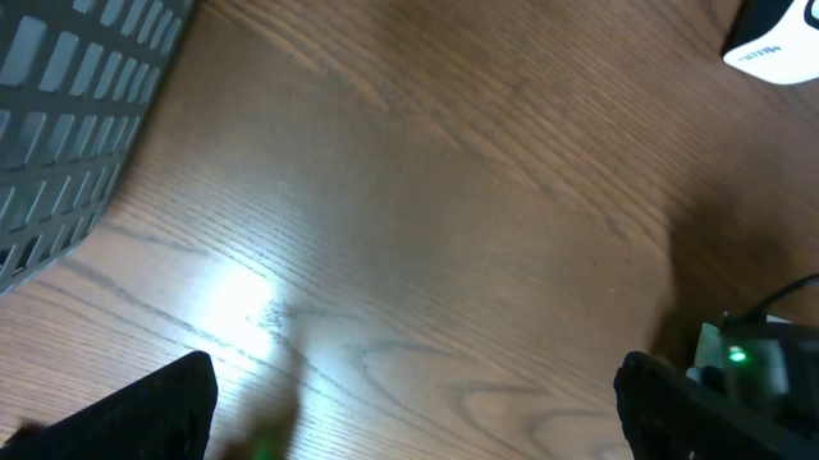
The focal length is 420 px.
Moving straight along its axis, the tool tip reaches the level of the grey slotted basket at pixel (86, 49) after 13.8 centimetres.
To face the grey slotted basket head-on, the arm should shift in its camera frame up.
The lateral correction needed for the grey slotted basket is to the left.
